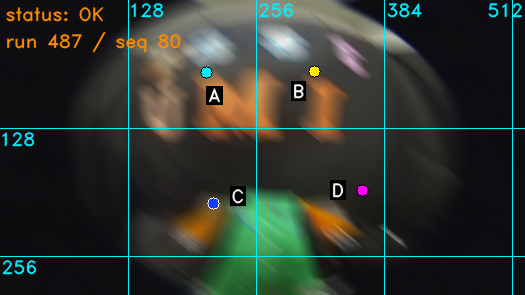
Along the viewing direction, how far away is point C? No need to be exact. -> About 14in
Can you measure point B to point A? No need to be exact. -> About 22in
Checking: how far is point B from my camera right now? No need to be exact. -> About 21in
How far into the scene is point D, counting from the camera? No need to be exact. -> About 31in
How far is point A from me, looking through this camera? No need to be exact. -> About 20in
